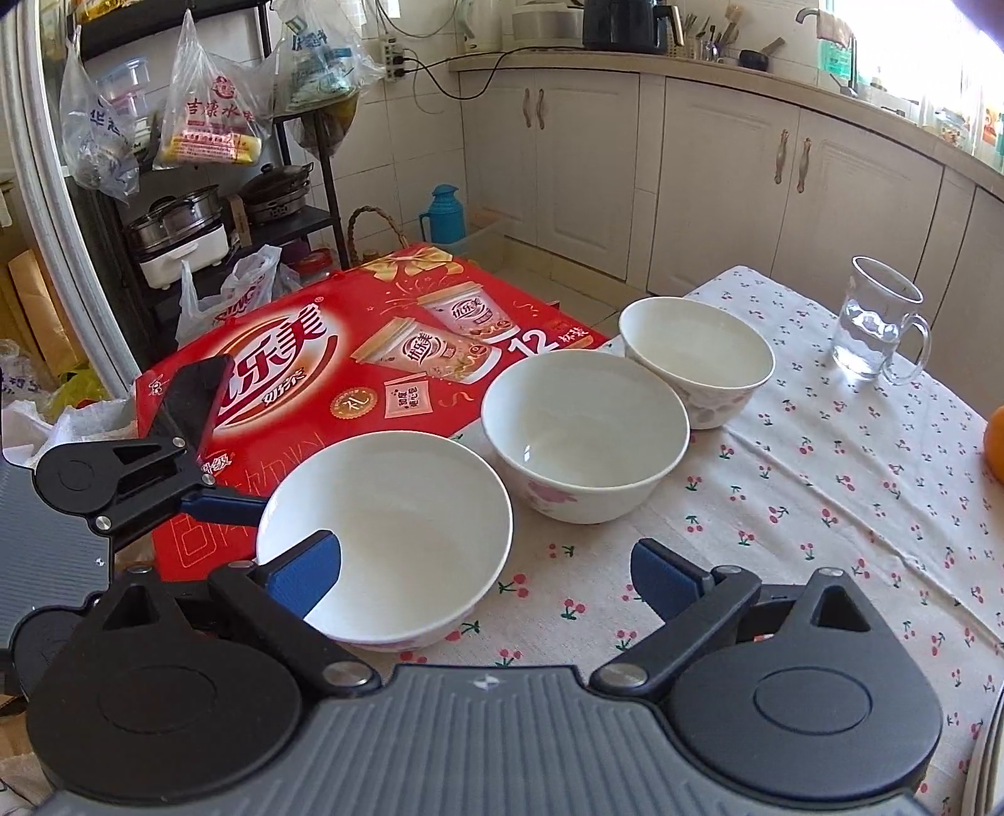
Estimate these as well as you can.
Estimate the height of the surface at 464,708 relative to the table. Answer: 15.6cm.
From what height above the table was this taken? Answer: 21.6cm.
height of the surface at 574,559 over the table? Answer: 0.0cm.
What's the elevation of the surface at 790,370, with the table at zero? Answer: 0.0cm.
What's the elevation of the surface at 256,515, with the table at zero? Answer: 5.5cm.
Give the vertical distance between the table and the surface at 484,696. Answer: 15.5cm.
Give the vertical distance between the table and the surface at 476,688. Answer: 15.5cm.
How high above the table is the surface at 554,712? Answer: 15.6cm.
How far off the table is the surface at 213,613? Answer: 14.1cm.
